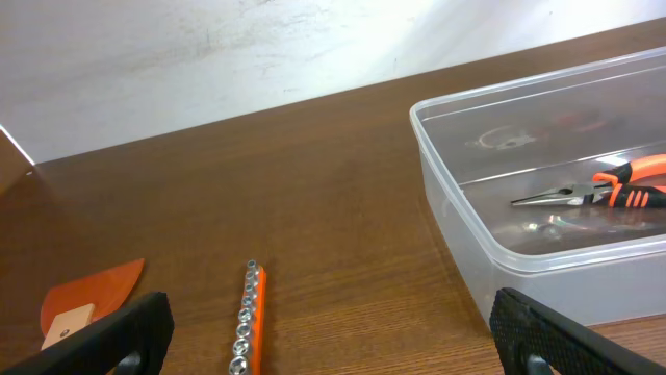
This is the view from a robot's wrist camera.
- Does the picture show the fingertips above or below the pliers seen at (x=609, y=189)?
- Below
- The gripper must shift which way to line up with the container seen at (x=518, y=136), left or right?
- Right
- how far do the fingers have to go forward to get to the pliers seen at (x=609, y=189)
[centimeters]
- 19.1 centimeters
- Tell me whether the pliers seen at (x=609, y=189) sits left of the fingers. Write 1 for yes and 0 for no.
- 0
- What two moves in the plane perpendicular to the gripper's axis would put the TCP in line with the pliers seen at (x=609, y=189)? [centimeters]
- Right by 23.9 centimeters / down by 5.6 centimeters
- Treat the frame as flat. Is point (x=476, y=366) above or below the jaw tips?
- Below
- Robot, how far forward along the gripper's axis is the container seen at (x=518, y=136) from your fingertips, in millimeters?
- 237 millimeters
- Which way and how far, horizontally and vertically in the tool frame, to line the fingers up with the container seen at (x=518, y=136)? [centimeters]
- Right by 17.5 centimeters / down by 2.4 centimeters
